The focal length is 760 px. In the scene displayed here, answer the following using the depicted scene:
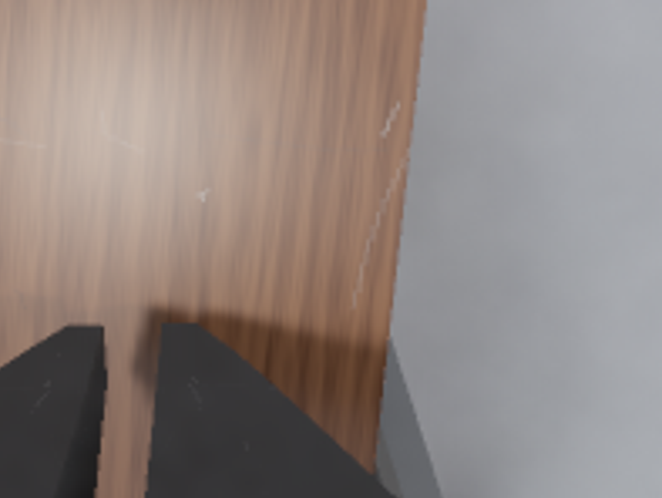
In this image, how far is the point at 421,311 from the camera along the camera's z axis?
833 millimetres

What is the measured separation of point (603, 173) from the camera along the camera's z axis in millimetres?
771

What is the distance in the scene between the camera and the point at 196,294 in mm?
128

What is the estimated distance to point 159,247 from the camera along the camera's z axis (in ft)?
0.418
